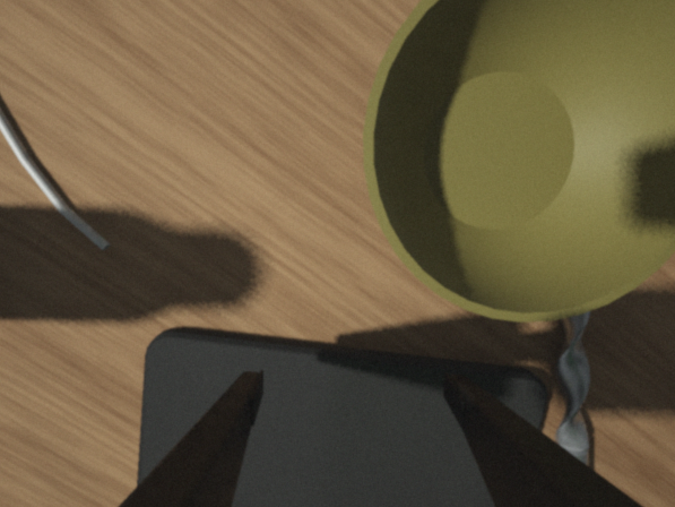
How far is the phone at (x=332, y=427) from where the picture was taken?
A: 155 mm
B: 75 mm
C: 321 mm
Answer:
A: 155 mm
Checking: how far is pixel (x=441, y=153) from my camera right now?
A: 280 mm
B: 142 mm
Answer:
B: 142 mm
Length of the straight line joining pixel (x=487, y=148) and the bowl at (x=537, y=142) in mm? A rough figure will do.
Answer:
18 mm
What distance is pixel (x=487, y=148) from the camera at?
A: 142 mm
B: 84 mm
Answer:
A: 142 mm
Say how far pixel (x=441, y=153) is from the phone at (x=332, y=427).
A: 210 mm
B: 113 mm
Answer:
B: 113 mm
Could you check if the bowl at (x=537, y=142) is closer to the camera than 100 mm?
A: No
B: Yes
Answer:
A: No
